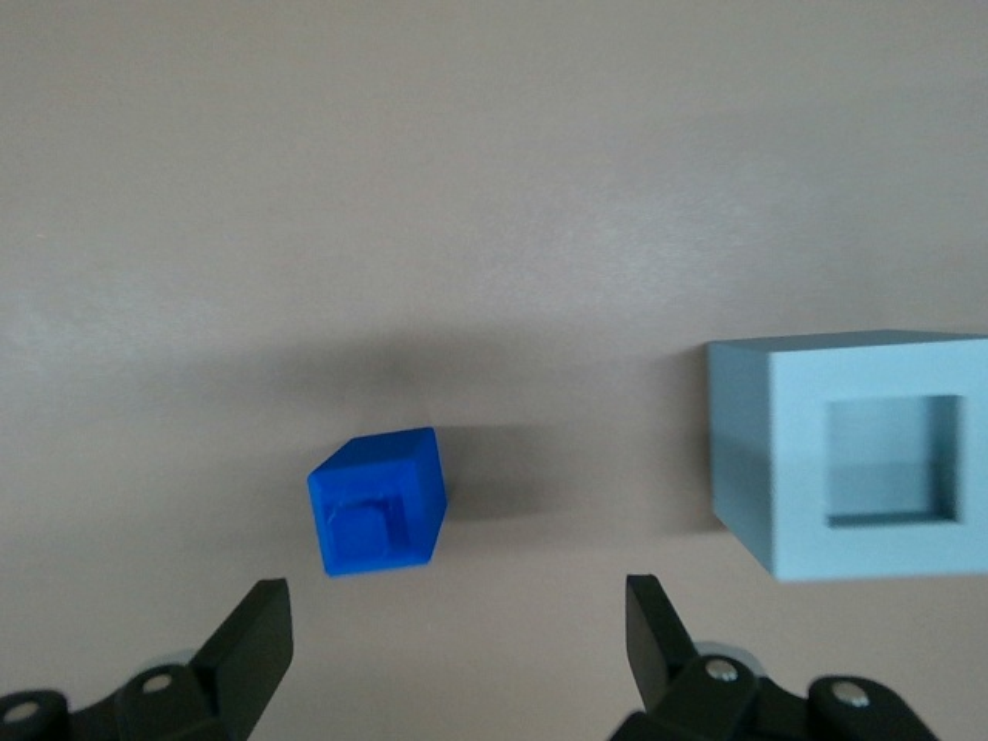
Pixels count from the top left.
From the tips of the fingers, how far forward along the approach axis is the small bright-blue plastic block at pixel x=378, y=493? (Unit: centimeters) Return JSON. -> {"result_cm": 8.9}
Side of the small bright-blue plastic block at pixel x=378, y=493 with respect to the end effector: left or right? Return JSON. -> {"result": "left"}
